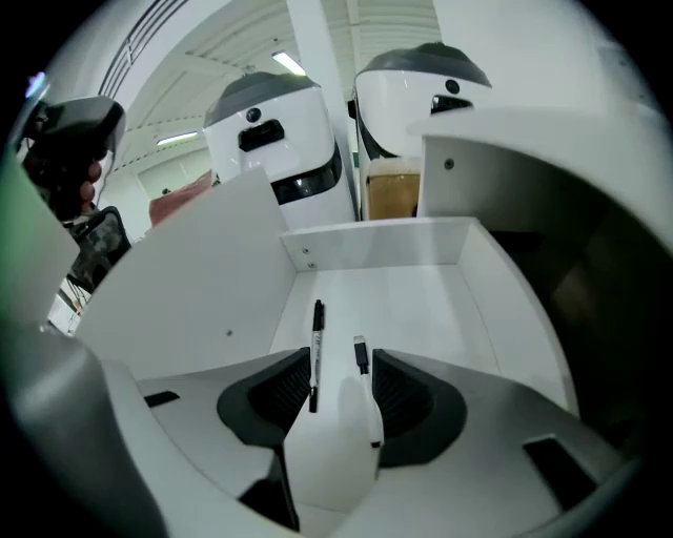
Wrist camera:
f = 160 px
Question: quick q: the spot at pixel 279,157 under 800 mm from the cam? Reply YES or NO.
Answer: YES

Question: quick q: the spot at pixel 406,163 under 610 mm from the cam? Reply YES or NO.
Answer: YES

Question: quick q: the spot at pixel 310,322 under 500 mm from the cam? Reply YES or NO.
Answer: YES

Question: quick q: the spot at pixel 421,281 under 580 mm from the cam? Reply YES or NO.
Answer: YES

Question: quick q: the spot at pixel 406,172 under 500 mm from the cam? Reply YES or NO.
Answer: YES

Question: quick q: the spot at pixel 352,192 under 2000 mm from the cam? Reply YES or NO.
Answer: YES

